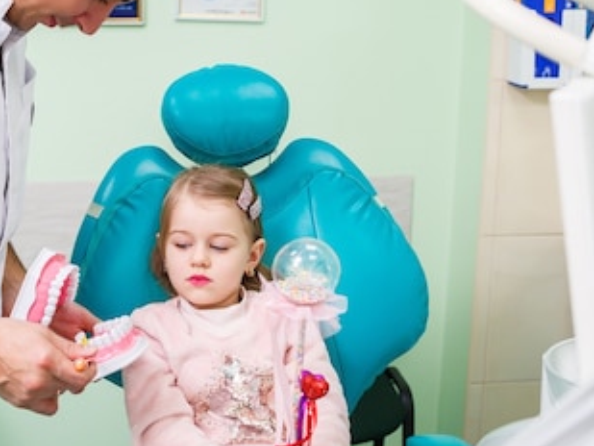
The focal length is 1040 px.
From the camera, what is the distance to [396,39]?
8.85ft

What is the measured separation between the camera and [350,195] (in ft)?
6.66

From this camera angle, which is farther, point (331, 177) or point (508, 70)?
point (508, 70)

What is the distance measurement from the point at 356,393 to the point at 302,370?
32 cm

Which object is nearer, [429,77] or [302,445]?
[302,445]

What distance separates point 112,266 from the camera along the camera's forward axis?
1947mm

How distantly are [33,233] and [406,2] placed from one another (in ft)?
3.69

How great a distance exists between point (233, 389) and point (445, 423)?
3.87 ft

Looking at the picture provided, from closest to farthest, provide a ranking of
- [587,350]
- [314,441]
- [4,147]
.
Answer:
1. [587,350]
2. [4,147]
3. [314,441]

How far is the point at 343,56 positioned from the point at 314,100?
0.44 feet

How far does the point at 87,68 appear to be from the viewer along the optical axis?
2555 mm

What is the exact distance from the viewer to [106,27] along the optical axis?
8.32 feet

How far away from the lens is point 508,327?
281cm

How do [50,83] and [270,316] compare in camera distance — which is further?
[50,83]

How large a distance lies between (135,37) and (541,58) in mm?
983

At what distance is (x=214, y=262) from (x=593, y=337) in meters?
1.38

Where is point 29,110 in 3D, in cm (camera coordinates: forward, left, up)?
(170, 45, 19)

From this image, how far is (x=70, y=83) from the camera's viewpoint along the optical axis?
8.39 feet

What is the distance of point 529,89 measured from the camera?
102 inches

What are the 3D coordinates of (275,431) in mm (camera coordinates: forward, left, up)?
(1904, 40, -376)

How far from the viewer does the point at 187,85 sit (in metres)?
1.94

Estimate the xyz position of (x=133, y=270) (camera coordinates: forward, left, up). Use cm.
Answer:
(197, 31, -9)

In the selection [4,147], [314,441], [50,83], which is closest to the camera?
[4,147]
